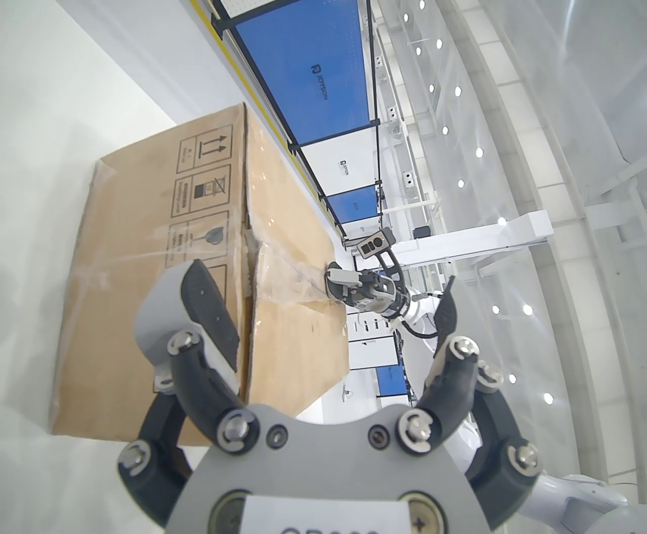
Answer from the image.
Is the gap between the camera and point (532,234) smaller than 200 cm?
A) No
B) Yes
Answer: A) No
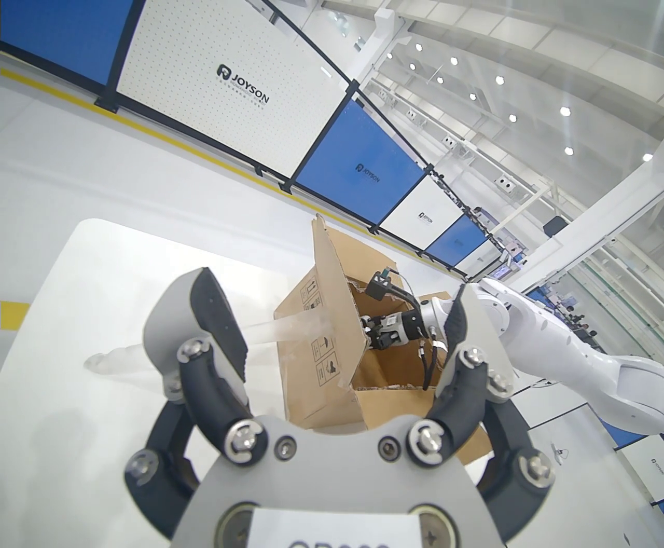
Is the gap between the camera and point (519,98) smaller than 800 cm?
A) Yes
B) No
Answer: A) Yes
